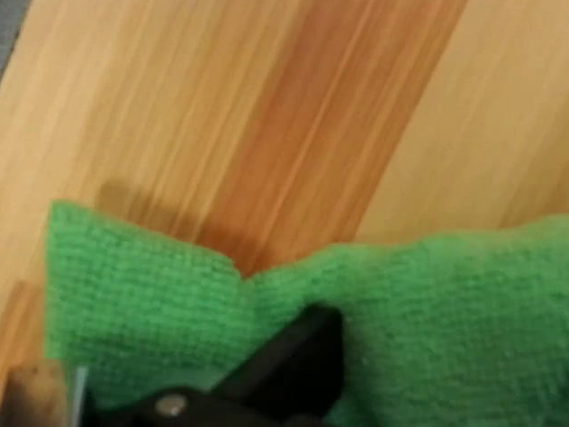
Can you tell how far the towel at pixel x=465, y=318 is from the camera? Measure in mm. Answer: Estimated at 124 mm.
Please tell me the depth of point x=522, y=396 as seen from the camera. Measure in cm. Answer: Somewhere near 12.1 cm.
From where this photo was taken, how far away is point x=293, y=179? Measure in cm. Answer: Approximately 14.3 cm.
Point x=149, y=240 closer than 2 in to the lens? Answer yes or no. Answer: No.
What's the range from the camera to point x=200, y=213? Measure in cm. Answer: The depth is 14.5 cm.
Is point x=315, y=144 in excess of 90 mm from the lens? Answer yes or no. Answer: Yes.
